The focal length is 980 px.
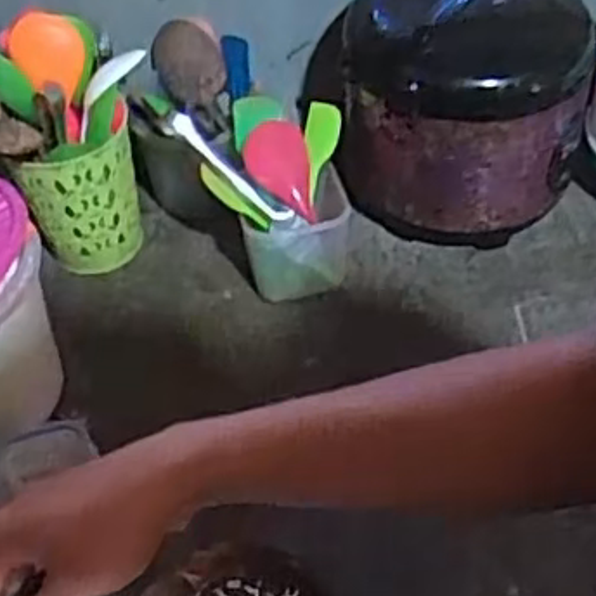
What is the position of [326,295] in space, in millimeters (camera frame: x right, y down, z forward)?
(32, -3, 1087)

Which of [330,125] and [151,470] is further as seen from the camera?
[330,125]

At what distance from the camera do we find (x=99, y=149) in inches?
39.36

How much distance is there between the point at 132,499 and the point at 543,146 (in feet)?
2.30

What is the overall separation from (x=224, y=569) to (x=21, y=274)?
0.32 metres

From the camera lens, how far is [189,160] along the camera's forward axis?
3.441 feet

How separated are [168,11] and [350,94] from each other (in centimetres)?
24.2

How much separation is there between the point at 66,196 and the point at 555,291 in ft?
1.73

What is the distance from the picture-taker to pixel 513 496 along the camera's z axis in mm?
483

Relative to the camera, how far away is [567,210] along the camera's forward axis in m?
1.13

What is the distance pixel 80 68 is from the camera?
39.77 inches

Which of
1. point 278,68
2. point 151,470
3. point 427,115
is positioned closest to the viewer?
point 151,470

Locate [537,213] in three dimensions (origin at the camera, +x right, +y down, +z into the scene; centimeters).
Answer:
(27.0, -9.5, 111.2)

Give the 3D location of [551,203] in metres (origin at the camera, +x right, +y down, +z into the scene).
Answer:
(0.286, -0.106, 1.112)

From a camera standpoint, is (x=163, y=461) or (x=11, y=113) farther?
(x=11, y=113)

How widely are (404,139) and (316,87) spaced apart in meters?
0.26

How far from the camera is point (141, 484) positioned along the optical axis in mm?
464

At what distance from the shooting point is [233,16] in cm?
114.7

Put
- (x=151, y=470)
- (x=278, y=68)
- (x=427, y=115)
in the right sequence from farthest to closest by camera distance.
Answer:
1. (x=278, y=68)
2. (x=427, y=115)
3. (x=151, y=470)

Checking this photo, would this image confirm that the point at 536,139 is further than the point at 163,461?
Yes

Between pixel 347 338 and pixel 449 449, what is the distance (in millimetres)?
560

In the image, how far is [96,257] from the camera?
1117 mm

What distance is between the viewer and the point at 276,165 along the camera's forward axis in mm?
1045
